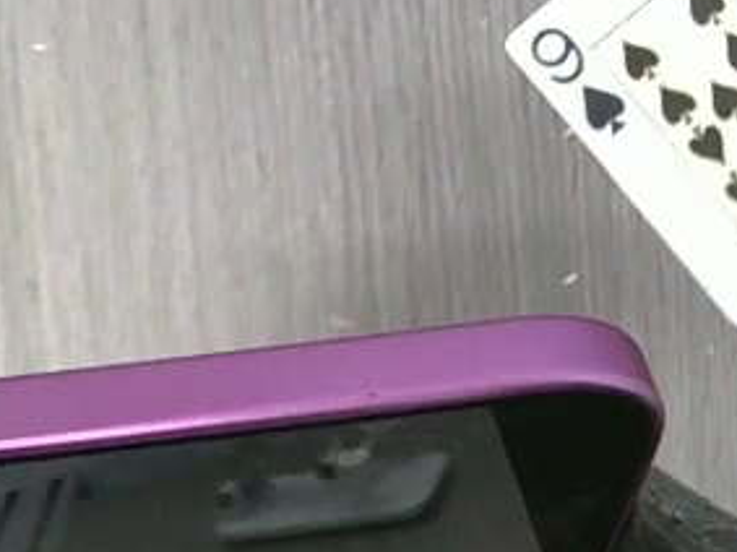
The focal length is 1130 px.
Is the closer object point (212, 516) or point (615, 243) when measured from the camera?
point (212, 516)

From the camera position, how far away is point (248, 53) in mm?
273

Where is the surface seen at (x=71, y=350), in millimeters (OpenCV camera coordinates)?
(-75, 19, 279)

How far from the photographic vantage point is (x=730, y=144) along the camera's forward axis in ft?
0.880

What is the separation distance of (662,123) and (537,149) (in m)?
0.029

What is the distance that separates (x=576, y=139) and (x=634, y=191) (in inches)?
0.72

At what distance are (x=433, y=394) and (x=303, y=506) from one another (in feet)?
0.061

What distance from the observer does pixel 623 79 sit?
0.269 m

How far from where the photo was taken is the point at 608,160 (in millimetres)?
270

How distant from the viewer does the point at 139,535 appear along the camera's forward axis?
10.2 cm

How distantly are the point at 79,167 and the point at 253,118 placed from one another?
0.148 ft

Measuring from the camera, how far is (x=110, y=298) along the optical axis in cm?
27.8

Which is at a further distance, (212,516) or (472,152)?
(472,152)

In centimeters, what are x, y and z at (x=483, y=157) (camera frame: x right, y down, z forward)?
(2.7, -2.8, 27.2)

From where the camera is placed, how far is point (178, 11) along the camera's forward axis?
0.274 metres

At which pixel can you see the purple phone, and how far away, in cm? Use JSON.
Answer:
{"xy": [248, 469], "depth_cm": 9.7}

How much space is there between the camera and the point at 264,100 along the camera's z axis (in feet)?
0.897
